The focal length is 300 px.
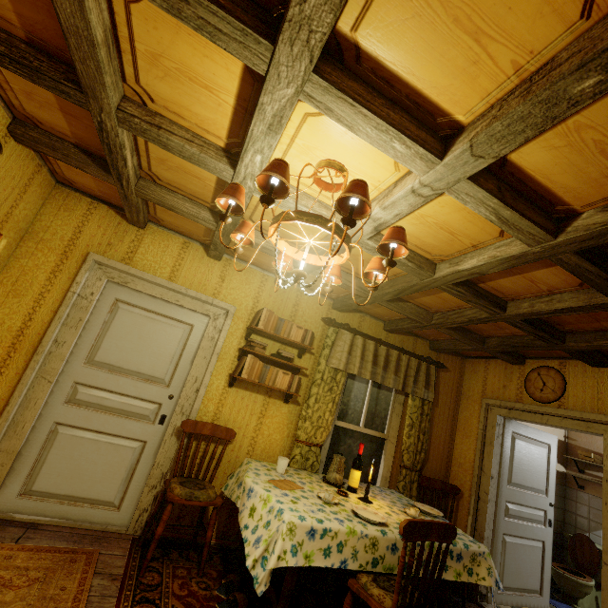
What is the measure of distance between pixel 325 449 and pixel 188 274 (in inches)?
103

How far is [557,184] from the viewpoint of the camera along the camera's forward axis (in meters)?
1.47

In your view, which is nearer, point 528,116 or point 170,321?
point 528,116

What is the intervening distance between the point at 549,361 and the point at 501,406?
817 millimetres

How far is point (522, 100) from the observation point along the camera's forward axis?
108cm

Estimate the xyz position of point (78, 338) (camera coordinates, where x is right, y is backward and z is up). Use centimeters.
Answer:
(-219, -295, -34)

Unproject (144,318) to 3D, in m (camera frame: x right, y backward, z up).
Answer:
(-1.67, -3.19, -0.15)

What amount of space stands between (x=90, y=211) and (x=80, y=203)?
0.11 m

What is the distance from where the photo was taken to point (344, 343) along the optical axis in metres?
3.75

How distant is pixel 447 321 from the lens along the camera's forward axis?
3.27 metres

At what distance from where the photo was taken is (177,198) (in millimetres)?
2586

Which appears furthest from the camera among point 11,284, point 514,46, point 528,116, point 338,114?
point 11,284

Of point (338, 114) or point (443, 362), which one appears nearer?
point (338, 114)

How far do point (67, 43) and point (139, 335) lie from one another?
242cm

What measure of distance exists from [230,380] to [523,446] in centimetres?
400

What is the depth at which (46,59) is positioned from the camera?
1596 mm

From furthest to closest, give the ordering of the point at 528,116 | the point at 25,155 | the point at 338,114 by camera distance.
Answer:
the point at 25,155
the point at 338,114
the point at 528,116

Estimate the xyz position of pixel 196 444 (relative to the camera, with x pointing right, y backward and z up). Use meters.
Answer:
(-1.12, -3.15, -1.45)

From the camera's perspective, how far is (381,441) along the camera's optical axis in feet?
13.3

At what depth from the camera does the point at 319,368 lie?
3652mm

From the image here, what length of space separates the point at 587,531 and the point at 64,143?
8315mm

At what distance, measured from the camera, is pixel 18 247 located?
2.83m

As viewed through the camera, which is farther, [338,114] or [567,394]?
[567,394]
